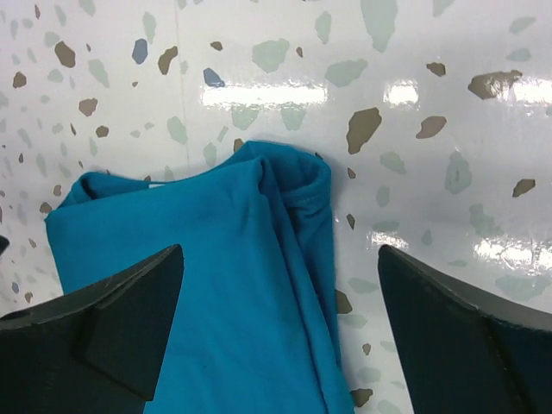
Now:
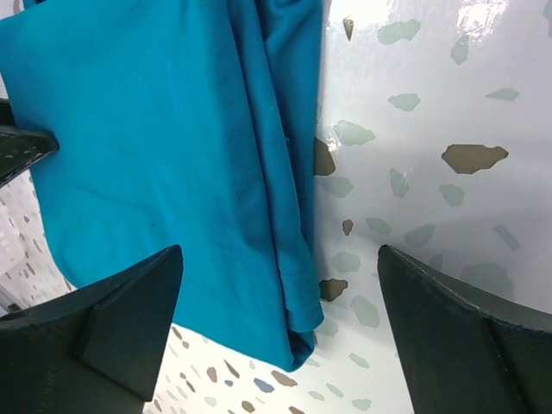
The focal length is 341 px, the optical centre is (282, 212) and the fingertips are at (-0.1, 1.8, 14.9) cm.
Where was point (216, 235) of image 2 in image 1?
[267, 371]
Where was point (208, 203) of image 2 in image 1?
[260, 348]
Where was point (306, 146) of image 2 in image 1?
[330, 296]
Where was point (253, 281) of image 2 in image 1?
[302, 405]
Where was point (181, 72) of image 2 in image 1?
[237, 260]
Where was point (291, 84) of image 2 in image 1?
[316, 259]
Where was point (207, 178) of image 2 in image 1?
[259, 330]
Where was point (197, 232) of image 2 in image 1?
[249, 370]
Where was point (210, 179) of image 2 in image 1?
[260, 331]
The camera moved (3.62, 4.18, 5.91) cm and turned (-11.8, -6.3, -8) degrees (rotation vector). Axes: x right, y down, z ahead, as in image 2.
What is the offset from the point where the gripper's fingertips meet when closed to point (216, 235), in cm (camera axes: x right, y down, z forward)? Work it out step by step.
Same point in image 1: (267, 371)
Lens distortion: small
Corrected for the turn = (267, 371) rotated by (11.8, 6.3, 8) degrees = (289, 291)
Disparity in x = 289 - 216 = 73 px
Pixels from centre = 289 - 282 = 7 px
Depth = (focal length * move right - pixels from centre * move ahead) / disparity = (341 * 3.62 - 7 * 5.91) / 73 = (1234.42 - 41.37) / 73 = 1193.05 / 73 = 16.3 cm
Right of the camera = (x - centre x) * depth / focal length = (216 - 282) * 16.3 / 341 = -3.2 cm
Down from the camera = (y - centre y) * depth / focal length = (235 - 212) * 16.3 / 341 = 1.1 cm
Offset = (right, down, depth) - fingertips = (-3.2, 1.1, 16.3) - (-0.1, 1.8, 14.9) = (-3.1, -0.7, 1.4) cm
Would the fingertips close on that exact spot? maybe
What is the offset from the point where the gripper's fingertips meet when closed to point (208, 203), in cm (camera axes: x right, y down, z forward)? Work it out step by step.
Same point in image 1: (260, 348)
Lens distortion: small
Corrected for the turn = (260, 348) rotated by (11.8, 6.3, 8) degrees = (285, 270)
Disparity in x = 285 - 208 = 77 px
Pixels from centre = 285 - 282 = 3 px
Depth = (focal length * move right - pixels from centre * move ahead) / disparity = (341 * 3.62 - 3 * 5.91) / 77 = (1234.42 - 17.73) / 77 = 1216.69 / 77 = 15.8 cm
Right of the camera = (x - centre x) * depth / focal length = (208 - 282) * 15.8 / 341 = -3.4 cm
Down from the camera = (y - centre y) * depth / focal length = (203 - 212) * 15.8 / 341 = -0.4 cm
Offset = (right, down, depth) - fingertips = (-3.4, -0.4, 15.8) - (-0.1, 1.8, 14.9) = (-3.3, -2.2, 0.9) cm
Would the fingertips close on that exact spot? no
